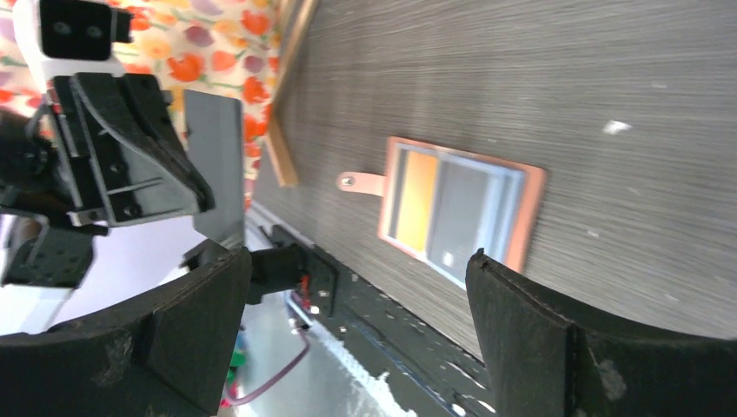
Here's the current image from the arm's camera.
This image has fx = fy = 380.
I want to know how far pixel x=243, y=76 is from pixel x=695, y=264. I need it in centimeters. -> Roughly 44.3 cm in a straight line.
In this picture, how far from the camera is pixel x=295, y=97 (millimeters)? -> Around 531 mm.
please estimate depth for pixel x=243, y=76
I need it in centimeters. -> Roughly 44.3 cm from the viewpoint.
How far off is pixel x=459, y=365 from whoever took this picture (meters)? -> 0.323 m.
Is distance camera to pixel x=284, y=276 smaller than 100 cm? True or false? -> true
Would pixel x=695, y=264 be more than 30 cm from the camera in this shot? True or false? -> false
